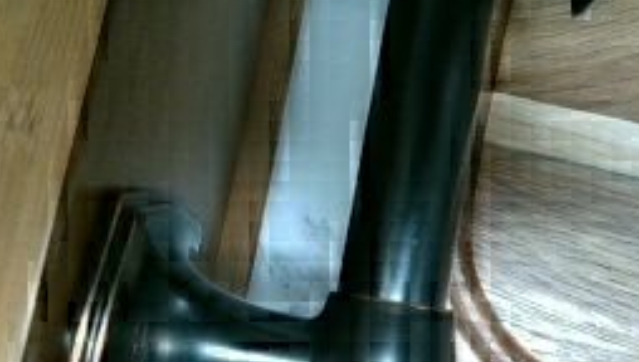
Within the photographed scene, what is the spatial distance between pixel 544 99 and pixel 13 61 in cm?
13.1

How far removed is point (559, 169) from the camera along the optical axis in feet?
0.634

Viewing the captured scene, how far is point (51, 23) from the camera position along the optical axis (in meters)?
0.110

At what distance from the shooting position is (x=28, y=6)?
0.111 m

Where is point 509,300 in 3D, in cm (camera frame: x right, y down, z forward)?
(4.7, 3.0, 19.1)

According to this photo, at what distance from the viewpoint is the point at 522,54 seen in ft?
0.648

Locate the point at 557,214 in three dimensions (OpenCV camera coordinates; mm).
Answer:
(60, 9, 192)

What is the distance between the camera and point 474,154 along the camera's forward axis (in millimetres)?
196

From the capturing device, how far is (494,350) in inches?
7.51

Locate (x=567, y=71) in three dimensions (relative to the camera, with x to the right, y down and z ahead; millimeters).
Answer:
(64, -28, 196)

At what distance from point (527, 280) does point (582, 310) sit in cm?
1.5

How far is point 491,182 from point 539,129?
1.9cm

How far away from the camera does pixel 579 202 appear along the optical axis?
19.2cm

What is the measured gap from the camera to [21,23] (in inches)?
4.37

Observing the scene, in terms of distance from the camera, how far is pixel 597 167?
19.2cm

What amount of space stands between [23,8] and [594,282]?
142mm
